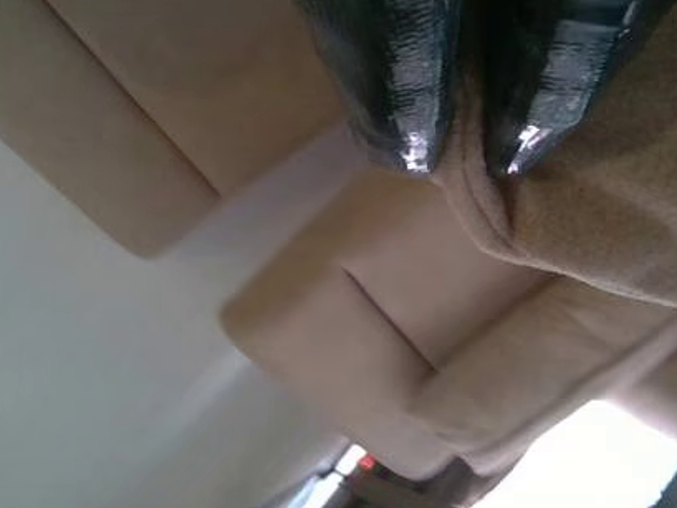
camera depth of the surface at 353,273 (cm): 100.4
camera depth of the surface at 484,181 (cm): 9.5
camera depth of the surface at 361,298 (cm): 102.5
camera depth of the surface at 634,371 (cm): 105.2
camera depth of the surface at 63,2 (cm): 99.8
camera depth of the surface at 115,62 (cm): 104.9
